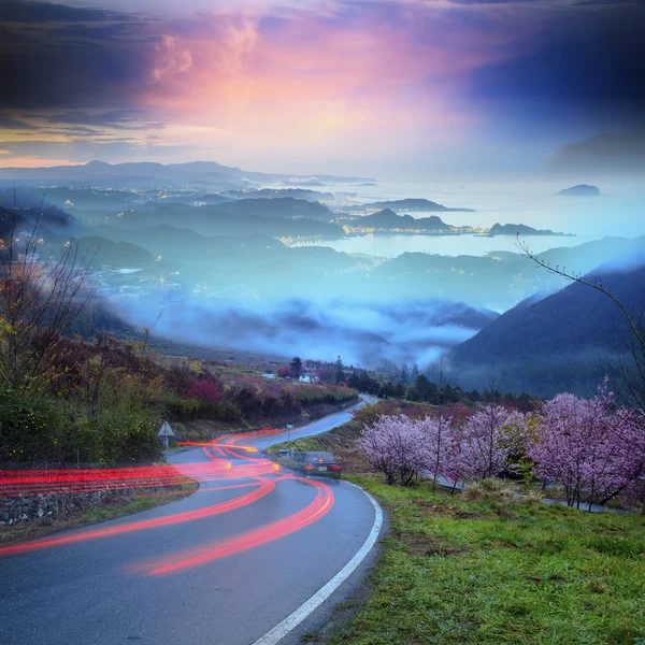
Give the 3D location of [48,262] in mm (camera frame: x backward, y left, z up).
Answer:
(-13727, 6493, 1416)

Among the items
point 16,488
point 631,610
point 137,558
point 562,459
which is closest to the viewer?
point 631,610

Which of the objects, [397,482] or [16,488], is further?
[397,482]

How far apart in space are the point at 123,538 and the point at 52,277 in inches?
358

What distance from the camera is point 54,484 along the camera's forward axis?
1075 centimetres

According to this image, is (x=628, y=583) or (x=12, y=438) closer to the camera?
(x=628, y=583)

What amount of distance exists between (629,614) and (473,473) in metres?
22.2

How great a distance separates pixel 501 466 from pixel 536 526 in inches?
643

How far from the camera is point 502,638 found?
4.72 metres

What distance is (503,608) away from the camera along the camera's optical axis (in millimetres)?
5422

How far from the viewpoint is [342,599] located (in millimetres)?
6031

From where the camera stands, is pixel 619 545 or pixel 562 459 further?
pixel 562 459

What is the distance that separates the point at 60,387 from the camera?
815 inches

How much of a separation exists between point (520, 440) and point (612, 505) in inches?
259

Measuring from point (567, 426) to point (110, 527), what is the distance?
66.0ft

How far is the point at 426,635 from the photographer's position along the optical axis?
489 cm

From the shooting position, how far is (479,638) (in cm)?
477

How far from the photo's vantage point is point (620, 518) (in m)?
16.5

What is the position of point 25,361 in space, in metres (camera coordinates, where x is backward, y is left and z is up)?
(-12.74, 6.55, -0.86)

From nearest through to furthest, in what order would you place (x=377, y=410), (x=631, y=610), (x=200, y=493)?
1. (x=631, y=610)
2. (x=200, y=493)
3. (x=377, y=410)

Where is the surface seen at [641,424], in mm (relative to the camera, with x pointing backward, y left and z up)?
(-15820, -8718, -2779)

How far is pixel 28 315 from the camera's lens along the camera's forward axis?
45.0ft

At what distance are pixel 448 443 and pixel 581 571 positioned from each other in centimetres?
2119
